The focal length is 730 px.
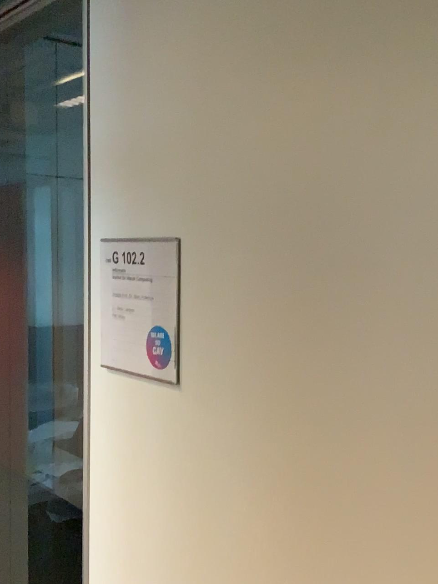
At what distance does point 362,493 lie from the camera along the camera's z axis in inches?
30.7

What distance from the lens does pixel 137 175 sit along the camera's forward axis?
1.11 m

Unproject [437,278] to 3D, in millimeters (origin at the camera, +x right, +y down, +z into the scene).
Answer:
(212, -13, 701)

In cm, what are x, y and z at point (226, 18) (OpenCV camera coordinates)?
(1, -35, 94)

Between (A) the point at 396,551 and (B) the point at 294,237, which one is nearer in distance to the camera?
(A) the point at 396,551

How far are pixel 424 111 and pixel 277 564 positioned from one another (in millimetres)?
559

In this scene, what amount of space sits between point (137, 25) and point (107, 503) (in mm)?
764

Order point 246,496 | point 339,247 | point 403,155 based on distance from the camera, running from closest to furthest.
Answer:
point 403,155
point 339,247
point 246,496

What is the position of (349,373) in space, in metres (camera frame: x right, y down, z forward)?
(0.14, 0.09, 0.79)

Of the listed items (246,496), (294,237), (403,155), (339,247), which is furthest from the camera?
(246,496)

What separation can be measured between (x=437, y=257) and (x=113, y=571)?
0.81 m

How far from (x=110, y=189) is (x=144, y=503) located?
0.50 meters

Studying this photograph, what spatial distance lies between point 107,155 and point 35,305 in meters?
0.62

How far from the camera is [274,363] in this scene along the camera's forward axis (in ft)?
2.91

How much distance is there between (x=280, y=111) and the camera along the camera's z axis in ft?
2.85

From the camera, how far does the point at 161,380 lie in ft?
3.53

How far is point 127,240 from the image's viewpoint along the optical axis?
1135mm

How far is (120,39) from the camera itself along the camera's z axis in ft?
3.77

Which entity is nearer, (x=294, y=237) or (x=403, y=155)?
(x=403, y=155)

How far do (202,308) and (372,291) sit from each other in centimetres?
30

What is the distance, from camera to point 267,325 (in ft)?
2.94

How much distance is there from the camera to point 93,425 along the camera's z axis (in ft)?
4.06
